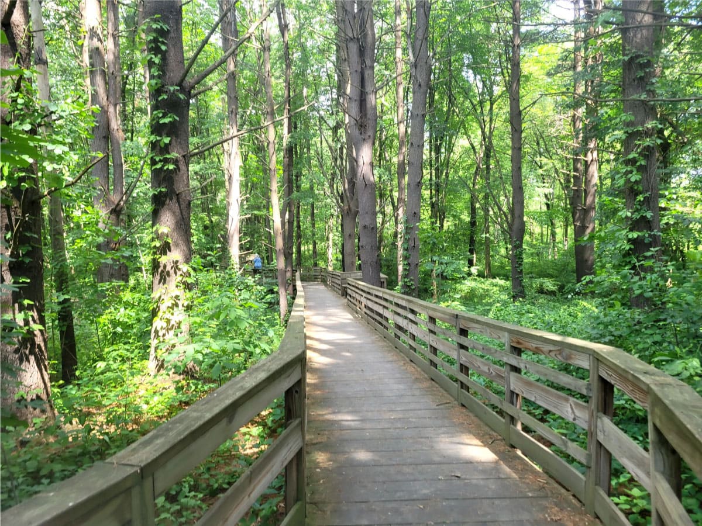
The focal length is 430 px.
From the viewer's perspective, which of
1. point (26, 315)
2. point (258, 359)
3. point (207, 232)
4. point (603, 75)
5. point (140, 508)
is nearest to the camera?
point (140, 508)

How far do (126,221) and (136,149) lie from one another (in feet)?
16.0

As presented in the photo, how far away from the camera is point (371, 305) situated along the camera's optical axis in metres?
11.3

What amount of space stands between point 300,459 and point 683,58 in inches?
439

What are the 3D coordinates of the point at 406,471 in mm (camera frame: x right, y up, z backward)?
(461, -1741, -3562)

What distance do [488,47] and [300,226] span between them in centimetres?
2160

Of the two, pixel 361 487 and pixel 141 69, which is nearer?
pixel 361 487

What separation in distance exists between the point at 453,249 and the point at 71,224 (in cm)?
2210

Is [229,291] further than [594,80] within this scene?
No

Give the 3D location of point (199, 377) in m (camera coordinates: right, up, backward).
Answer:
(-2.21, -1.68, -6.22)

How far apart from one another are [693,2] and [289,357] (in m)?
10.4

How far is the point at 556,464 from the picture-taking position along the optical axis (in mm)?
3287

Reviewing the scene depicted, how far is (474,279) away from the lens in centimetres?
1866

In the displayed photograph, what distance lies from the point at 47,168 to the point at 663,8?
10.7m

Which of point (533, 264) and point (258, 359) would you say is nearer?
point (258, 359)

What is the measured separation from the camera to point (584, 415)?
9.70 ft

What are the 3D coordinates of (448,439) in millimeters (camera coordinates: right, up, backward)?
(957, -1734, -4195)

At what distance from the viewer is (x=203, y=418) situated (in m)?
1.72

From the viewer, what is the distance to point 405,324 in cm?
777

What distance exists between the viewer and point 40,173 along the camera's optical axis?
230 inches

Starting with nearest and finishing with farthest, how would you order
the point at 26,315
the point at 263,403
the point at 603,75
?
the point at 263,403
the point at 26,315
the point at 603,75

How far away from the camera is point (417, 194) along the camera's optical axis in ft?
42.9

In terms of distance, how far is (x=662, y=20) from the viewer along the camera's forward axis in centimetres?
870
